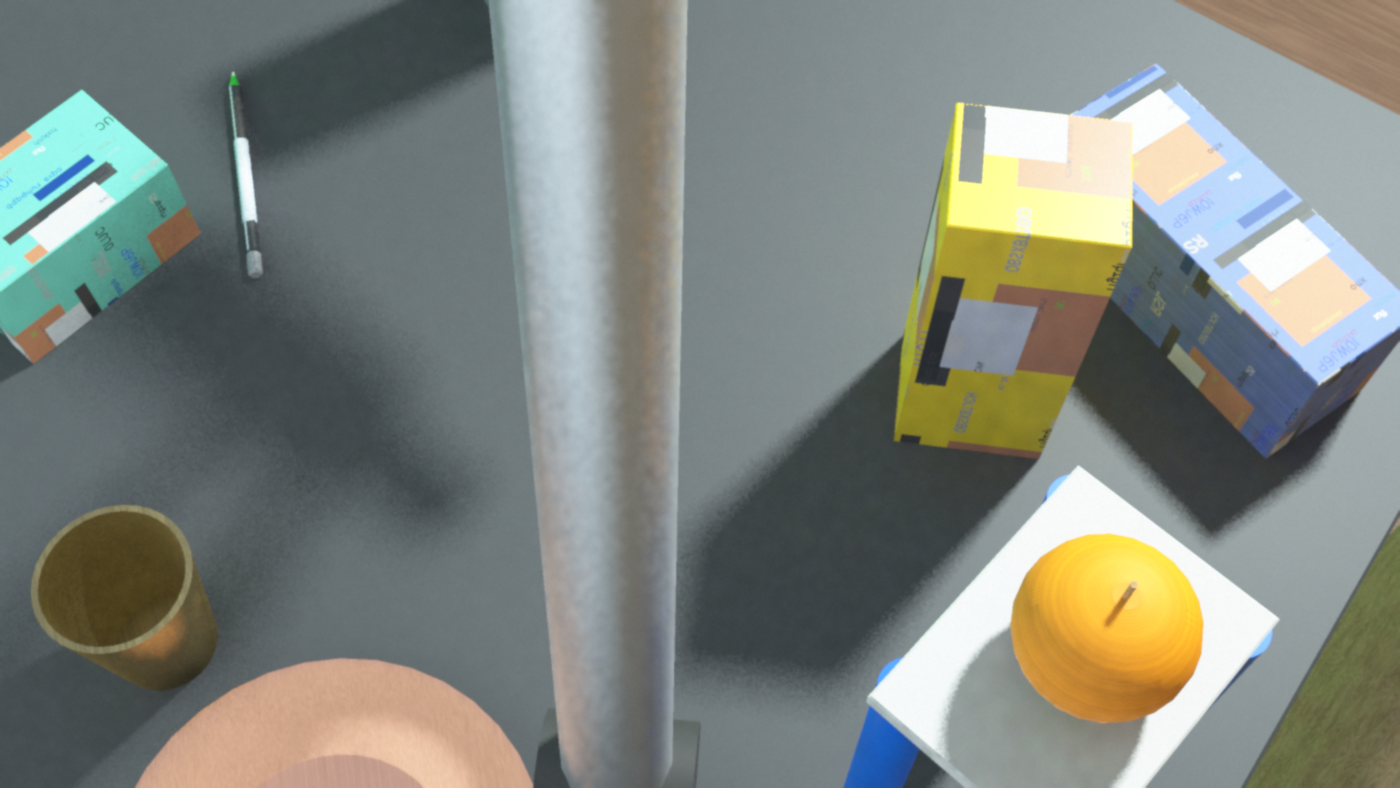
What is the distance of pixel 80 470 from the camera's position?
82.4cm

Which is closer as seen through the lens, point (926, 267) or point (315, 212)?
point (926, 267)

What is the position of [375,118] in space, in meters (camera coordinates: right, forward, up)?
(-0.189, 0.932, 0.160)

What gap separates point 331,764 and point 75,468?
0.705ft

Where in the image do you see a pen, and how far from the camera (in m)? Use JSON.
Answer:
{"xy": [245, 179], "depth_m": 0.902}

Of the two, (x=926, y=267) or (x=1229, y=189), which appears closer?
(x=926, y=267)

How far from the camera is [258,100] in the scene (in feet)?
3.077

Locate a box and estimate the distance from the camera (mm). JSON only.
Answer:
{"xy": [1241, 272], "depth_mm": 789}

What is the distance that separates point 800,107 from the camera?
93.7 centimetres

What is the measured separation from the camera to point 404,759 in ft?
2.453

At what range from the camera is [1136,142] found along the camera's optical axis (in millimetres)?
826

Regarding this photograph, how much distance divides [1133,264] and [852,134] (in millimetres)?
184

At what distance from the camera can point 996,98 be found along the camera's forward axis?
3.087 feet

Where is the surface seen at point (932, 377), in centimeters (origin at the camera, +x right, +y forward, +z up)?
(11.2, 77.0, 0.8)

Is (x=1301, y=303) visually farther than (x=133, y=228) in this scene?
No

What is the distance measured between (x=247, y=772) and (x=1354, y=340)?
0.562 m

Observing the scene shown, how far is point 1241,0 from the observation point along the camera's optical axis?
6.674ft

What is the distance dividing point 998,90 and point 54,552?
1.883 feet

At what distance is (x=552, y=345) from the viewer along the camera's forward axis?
394mm
